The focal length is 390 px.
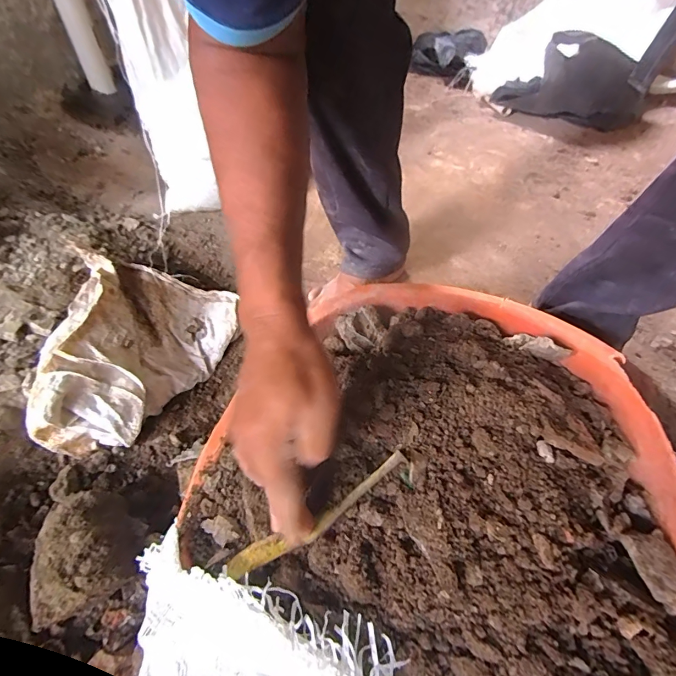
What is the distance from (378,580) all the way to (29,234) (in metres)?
0.741

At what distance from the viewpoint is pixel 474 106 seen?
1094 mm

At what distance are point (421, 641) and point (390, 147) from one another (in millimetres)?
502

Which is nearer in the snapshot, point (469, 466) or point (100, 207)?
point (469, 466)

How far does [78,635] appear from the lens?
364mm

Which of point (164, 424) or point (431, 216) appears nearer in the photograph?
point (164, 424)

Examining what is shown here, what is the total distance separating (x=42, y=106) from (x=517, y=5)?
1.378 meters

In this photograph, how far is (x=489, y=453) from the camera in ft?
0.987

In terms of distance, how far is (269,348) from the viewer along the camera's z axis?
0.263 metres

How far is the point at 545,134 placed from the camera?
0.997 m

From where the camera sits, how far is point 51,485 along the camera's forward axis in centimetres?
43.3

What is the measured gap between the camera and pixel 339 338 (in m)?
0.445

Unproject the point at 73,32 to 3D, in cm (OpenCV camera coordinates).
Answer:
(-59.8, -69.1, 88.2)

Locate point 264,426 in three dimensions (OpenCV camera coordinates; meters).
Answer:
(-0.046, 0.055, 0.243)

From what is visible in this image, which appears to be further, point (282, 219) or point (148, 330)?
point (148, 330)

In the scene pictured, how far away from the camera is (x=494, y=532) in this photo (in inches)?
10.85

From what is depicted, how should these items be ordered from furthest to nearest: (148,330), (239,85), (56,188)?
(56,188)
(148,330)
(239,85)

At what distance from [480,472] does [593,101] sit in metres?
1.106

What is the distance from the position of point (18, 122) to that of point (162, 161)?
470 millimetres

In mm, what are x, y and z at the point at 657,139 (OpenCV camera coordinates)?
(786, -489, 958)

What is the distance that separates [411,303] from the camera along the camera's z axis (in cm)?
47.3

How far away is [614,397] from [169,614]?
0.435 metres

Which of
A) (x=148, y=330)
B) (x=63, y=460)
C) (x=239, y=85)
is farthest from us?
(x=148, y=330)
